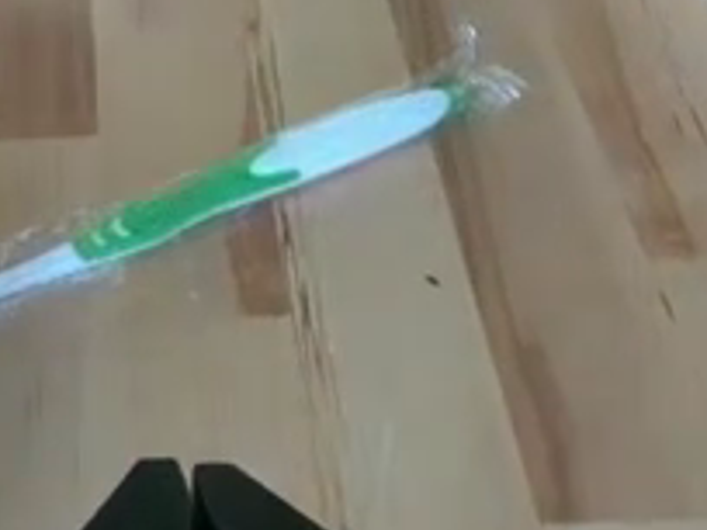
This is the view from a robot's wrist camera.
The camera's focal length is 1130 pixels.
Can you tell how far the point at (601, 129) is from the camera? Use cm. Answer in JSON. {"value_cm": 33.1}
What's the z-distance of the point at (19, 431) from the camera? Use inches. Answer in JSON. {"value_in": 9.5}
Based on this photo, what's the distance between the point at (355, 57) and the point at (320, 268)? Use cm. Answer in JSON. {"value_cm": 8.2}
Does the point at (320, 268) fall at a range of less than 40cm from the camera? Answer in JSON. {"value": true}
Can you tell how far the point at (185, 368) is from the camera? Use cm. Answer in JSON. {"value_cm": 25.9}
